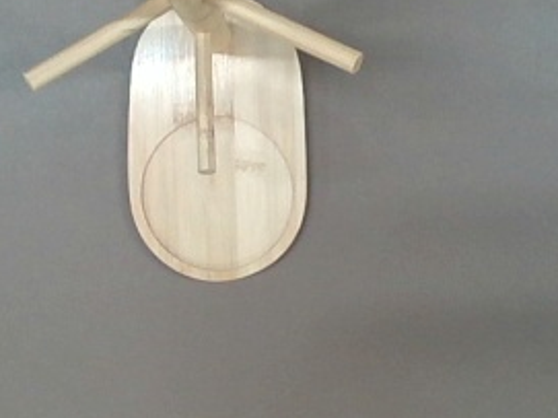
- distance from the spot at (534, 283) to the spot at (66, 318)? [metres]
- 0.375 m
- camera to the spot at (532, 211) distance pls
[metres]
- 0.635 m
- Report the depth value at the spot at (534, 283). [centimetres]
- 64.0 cm
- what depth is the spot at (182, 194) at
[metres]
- 0.619 m
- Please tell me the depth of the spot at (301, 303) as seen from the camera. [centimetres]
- 63.8 cm
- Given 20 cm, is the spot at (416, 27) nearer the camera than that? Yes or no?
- no
